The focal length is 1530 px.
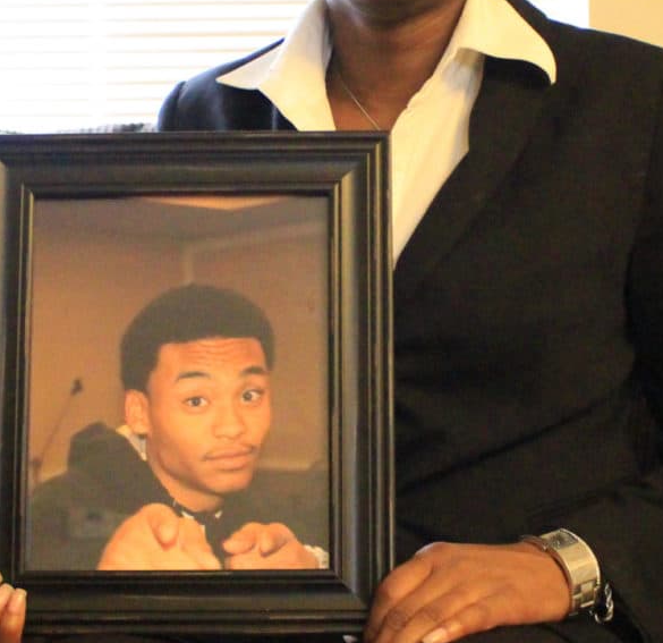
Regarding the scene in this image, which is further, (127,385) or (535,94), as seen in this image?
(535,94)

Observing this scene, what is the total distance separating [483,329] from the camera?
121cm

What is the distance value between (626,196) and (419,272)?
0.61 feet

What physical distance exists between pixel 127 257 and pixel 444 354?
0.28 meters

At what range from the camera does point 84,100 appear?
2388 millimetres

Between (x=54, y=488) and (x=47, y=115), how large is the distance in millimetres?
1402

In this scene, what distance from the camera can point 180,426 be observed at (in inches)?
42.3

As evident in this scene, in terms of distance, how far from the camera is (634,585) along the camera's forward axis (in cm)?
112

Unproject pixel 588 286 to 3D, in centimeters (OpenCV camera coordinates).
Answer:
(21, -3, 124)

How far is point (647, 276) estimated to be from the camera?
1.27 metres

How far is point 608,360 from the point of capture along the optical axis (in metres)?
1.26

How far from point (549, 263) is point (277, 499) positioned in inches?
12.4

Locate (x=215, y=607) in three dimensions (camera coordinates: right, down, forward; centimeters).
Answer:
(-8, 20, 106)

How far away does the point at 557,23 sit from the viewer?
53.7 inches

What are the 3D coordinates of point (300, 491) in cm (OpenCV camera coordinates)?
(-2, 12, 108)

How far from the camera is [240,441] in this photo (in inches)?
42.5

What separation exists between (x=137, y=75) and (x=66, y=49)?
0.12 meters

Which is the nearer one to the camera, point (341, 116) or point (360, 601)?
point (360, 601)

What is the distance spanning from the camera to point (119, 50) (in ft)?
7.80

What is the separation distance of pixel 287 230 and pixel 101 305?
144 millimetres

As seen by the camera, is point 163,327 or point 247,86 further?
point 247,86
